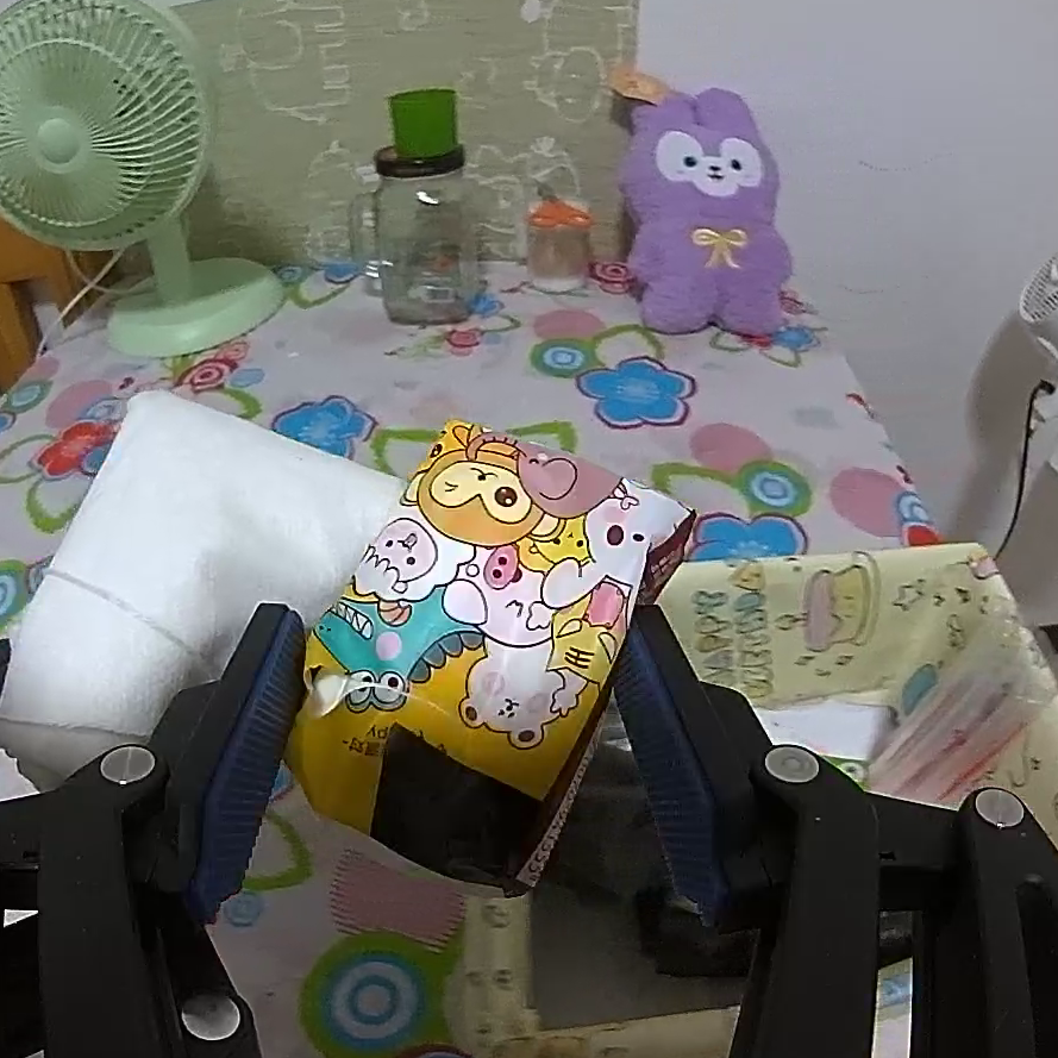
In a Ken Burns effect going from the purple plush rabbit to the colourful cartoon-printed soft pack, does the view drift right or left?

left

If something struck the purple plush rabbit on its right as seen in the photo, would the purple plush rabbit move toward the middle or the edge of the frame?

the middle

With view-space z negative in front of the camera, would the colourful cartoon-printed soft pack or the purple plush rabbit have a z of greater magnitude? Answer the colourful cartoon-printed soft pack or the purple plush rabbit.

the purple plush rabbit

Suppose a life-size photo of the colourful cartoon-printed soft pack is scaled to the real-world size of the purple plush rabbit. Does it get enlarged?

yes

Which wording, closer to or farther from, turns 'the purple plush rabbit is ___ the lens than the colourful cartoon-printed soft pack' into an incorrect statement?

closer to

